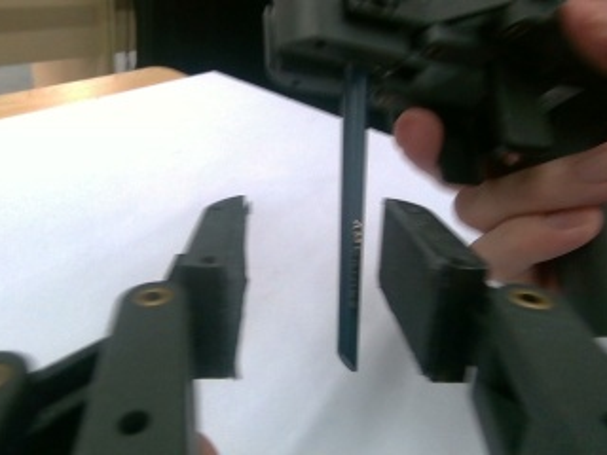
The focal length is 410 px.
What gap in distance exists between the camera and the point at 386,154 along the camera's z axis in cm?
44.5

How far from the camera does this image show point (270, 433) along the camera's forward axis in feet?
0.574

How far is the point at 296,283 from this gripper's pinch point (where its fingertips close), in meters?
0.149

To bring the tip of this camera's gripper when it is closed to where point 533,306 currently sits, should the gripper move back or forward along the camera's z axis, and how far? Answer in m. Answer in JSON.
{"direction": "back", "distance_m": 0.040}

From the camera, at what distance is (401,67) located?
0.129 meters

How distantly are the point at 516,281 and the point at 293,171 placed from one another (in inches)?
9.73

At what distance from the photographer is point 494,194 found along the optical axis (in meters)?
0.151

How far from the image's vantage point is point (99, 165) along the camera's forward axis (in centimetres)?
31.5

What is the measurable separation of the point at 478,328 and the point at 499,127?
76 mm

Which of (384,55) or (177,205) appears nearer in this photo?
(384,55)

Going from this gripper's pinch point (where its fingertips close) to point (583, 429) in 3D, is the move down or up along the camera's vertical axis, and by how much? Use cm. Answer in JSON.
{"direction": "down", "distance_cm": 2.1}

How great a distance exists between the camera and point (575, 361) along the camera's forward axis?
0.059 m

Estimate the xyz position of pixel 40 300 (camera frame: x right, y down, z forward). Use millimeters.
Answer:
(-135, 38, 202)

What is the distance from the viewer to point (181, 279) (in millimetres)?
76

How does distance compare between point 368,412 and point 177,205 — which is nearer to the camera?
point 368,412

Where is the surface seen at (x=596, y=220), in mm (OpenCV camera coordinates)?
(91, -2, 134)

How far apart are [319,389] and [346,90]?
0.139 m

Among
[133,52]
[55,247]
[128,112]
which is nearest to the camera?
[55,247]

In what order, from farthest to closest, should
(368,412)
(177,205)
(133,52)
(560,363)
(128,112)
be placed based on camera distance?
(133,52), (128,112), (177,205), (368,412), (560,363)

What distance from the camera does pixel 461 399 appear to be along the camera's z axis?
0.214 m

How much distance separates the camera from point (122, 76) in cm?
54.1

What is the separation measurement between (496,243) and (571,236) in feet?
0.073

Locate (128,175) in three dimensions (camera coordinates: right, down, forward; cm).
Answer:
(-13.8, -4.1, 31.4)

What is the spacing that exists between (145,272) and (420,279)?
191 millimetres

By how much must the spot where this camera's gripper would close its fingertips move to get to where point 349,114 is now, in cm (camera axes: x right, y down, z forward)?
(1.3, -3.8, 1.9)

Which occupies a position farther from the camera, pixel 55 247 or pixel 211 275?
pixel 55 247

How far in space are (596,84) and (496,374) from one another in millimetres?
120
